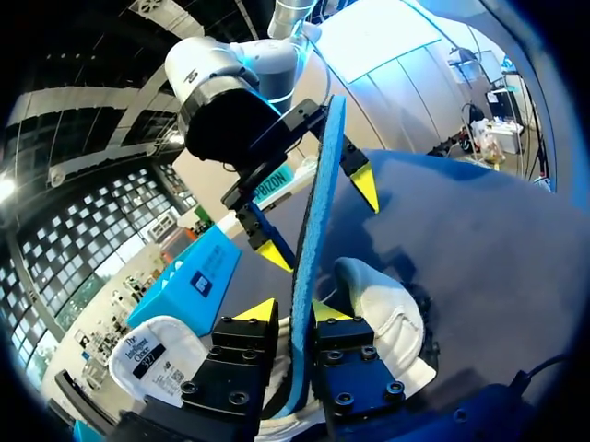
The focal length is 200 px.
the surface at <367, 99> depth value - 1595 millimetres
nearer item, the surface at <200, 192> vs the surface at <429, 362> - the surface at <429, 362>
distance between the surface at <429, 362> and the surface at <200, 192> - 2752 millimetres
